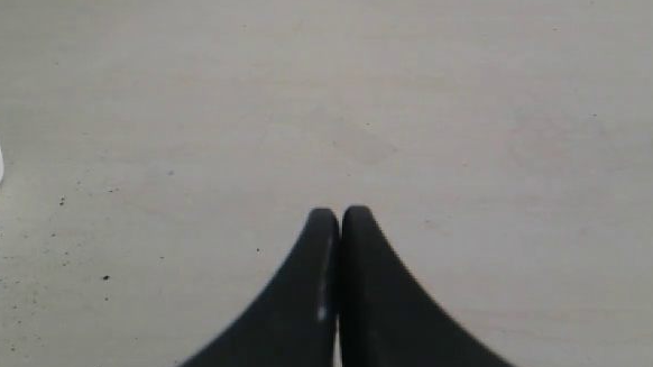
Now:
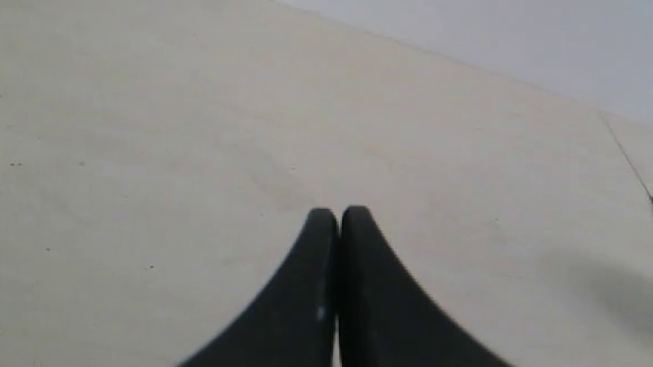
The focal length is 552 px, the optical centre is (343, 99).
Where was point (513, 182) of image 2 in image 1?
[602, 74]
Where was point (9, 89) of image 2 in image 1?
[90, 125]
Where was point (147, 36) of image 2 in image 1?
[199, 40]
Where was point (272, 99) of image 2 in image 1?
[330, 64]
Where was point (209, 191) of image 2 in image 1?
[291, 167]
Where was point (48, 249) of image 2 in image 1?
[161, 258]
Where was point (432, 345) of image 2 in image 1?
on the gripper
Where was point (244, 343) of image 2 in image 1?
on the gripper
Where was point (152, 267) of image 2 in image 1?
[256, 251]
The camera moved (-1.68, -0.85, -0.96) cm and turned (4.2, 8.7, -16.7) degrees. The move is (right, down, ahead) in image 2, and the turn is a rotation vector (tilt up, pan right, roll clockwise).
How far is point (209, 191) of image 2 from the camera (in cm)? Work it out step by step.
Match in image 1: (291, 167)
Lens distortion: small
Corrected for the turn = (291, 167) rotated by (-4.2, -8.7, 16.7) degrees = (180, 180)
Disparity in x = 180 - 209 = -29 px
Pixels from centre = 180 - 343 = -163 px
Depth = (focal length * move right - pixels from centre * move ahead) / disparity = (552 * (-1.68) - (-163) * (-0.96)) / (-29) = (-927.36 - 156.48) / (-29) = -1083.84 / (-29) = 37.4 cm
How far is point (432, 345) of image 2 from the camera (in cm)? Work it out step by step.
Match in image 1: it moves with the camera, so can't triangulate
Depth by eye ≈ 6.9 cm
